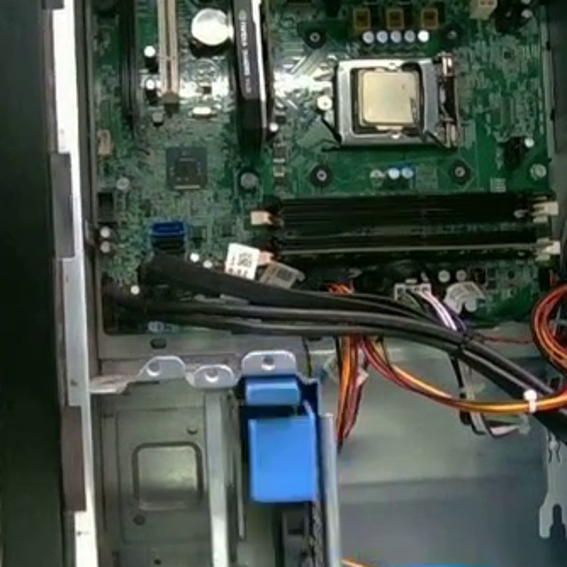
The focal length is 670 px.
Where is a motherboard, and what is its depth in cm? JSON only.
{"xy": [321, 94], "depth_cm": 35.6}
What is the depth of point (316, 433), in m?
0.223
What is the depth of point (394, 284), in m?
0.340
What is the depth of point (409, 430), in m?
0.373
